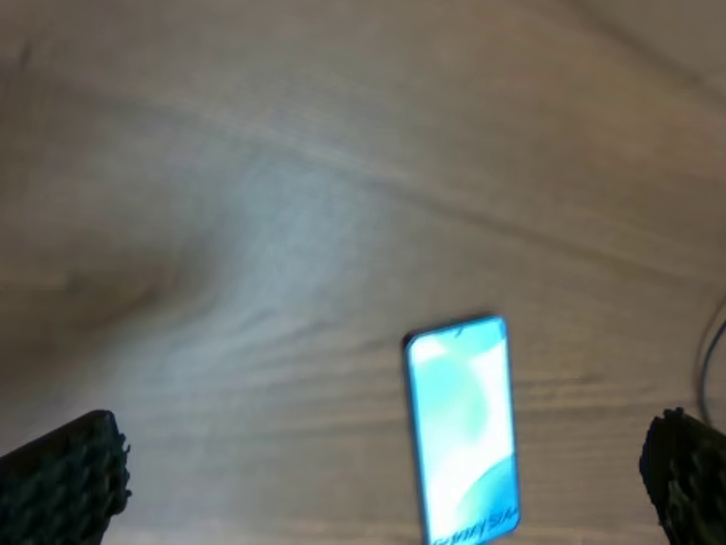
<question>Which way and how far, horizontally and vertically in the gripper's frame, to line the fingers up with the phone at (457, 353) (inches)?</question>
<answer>right by 2.1 / down by 5.1</answer>
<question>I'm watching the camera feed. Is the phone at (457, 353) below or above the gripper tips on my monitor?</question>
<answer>above</answer>
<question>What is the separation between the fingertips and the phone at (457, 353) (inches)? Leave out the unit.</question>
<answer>9.7</answer>
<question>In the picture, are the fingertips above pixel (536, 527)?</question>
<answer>yes</answer>
